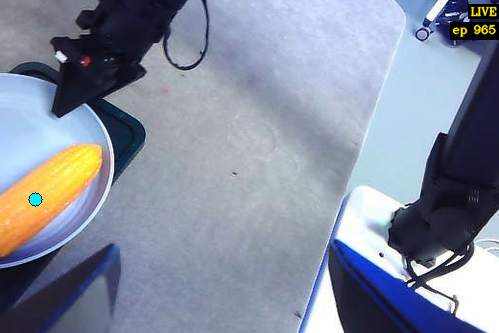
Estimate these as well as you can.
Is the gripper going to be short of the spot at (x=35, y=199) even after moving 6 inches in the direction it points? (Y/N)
Y.

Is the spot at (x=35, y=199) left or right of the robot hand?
Left.

